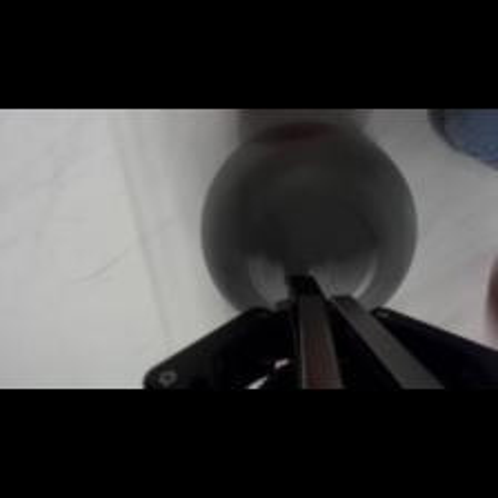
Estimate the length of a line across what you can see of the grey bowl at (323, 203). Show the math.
Real span: about 14.8 cm
Edge pixels: (202, 218), (414, 215)
Apparent span = sqrt((414 - 202)^2 + (218 - 215)^2) = 212 px
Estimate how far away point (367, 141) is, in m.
0.19
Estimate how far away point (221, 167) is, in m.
0.21
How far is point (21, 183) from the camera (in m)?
0.23
